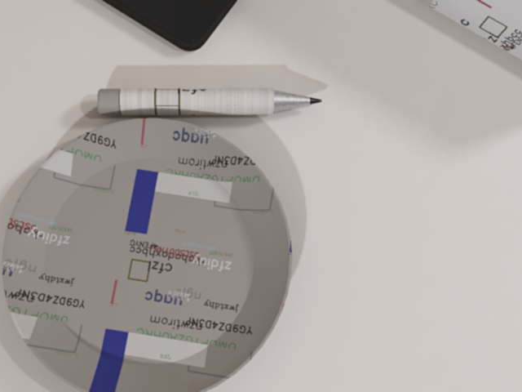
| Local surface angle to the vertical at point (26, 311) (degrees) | 53 |
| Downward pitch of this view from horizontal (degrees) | 73 |
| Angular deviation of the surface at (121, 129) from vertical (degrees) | 50 |
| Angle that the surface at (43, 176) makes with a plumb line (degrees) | 50 |
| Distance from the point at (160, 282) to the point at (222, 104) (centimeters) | 10.4 |
